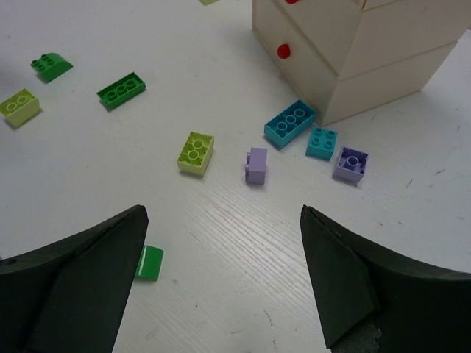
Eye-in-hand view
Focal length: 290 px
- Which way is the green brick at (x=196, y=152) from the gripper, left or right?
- Left.
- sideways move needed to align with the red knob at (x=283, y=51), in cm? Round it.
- 7 cm to the right.
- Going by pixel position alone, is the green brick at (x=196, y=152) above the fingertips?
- Yes.
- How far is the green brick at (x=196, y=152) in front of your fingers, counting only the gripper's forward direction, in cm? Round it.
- ~17 cm.
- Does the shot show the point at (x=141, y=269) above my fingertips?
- No.
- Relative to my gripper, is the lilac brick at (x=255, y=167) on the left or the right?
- Right.
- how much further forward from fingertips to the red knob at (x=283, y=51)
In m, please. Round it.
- ~0.31 m.
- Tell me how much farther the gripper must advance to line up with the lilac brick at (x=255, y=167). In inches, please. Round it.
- ~5 in.
